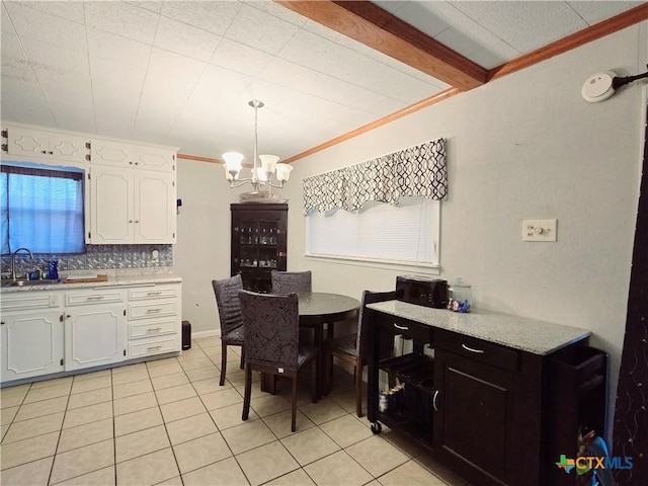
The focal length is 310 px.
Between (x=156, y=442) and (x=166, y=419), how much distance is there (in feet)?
0.92

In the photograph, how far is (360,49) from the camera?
6.11 ft

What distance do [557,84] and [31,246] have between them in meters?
4.79

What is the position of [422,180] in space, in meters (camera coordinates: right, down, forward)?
(0.79, -0.50, 2.49)

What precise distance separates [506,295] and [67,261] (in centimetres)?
432

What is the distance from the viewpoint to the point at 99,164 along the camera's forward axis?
3.40 metres

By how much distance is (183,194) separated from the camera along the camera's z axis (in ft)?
13.6

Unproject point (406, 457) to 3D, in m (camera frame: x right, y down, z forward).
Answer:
(0.53, 1.37, 1.98)

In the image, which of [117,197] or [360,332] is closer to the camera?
[360,332]

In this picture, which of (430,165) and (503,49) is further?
(430,165)

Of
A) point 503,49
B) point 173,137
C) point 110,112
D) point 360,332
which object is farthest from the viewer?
point 173,137

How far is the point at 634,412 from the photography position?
1430 mm

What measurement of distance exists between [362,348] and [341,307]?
17.4 inches

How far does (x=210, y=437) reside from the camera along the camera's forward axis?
213 centimetres

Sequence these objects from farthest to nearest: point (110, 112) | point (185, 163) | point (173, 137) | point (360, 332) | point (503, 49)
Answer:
point (185, 163) > point (173, 137) > point (110, 112) > point (360, 332) > point (503, 49)

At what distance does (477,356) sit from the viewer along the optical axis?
1.60m

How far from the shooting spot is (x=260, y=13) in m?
1.57

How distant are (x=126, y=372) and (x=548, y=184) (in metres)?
4.00

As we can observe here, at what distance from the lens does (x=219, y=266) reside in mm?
4438

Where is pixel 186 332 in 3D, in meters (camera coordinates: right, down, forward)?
(-1.69, 1.10, 3.81)

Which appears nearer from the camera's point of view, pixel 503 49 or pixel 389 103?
pixel 503 49

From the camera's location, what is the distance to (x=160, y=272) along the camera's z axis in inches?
156

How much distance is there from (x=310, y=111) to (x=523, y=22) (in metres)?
1.65
